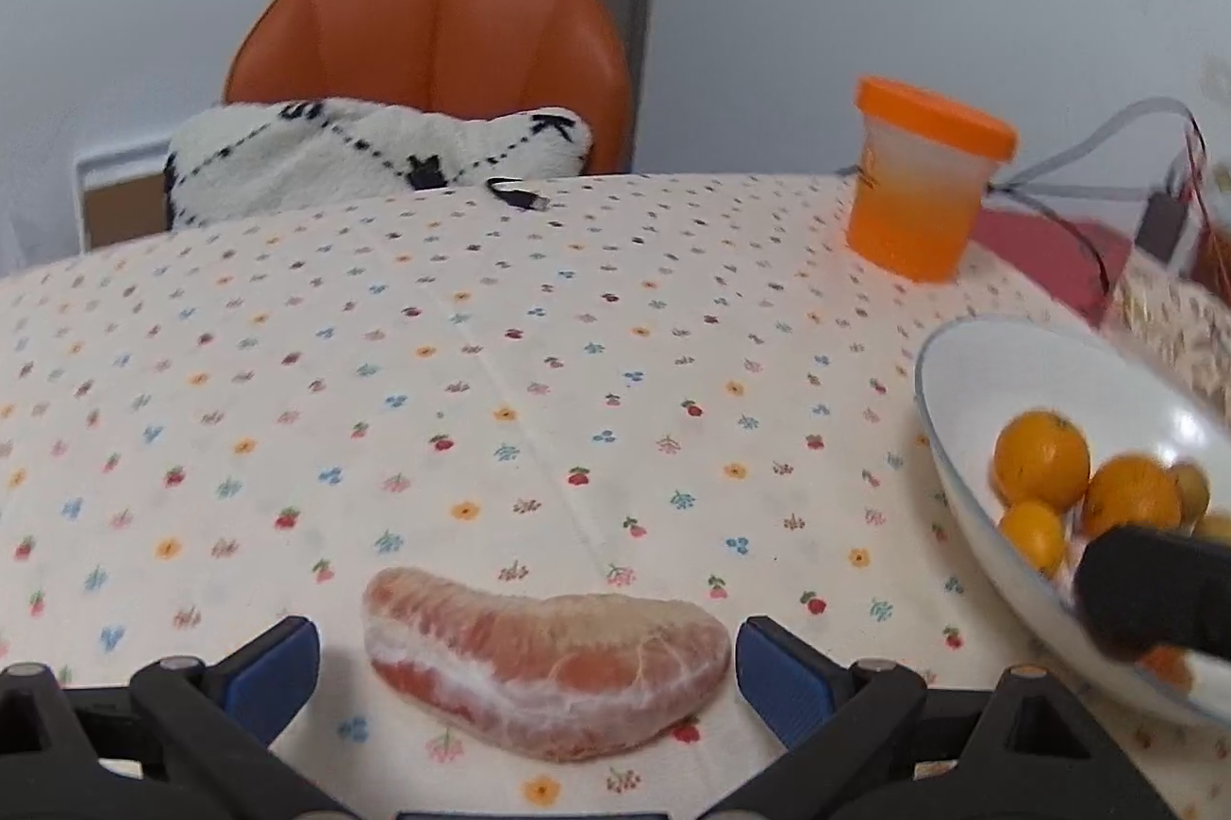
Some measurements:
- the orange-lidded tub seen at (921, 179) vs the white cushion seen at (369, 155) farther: The white cushion
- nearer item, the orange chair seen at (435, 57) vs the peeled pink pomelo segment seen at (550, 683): The peeled pink pomelo segment
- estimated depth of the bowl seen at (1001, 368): 0.24 meters
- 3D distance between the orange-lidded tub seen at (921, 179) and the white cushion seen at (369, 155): 0.55 meters
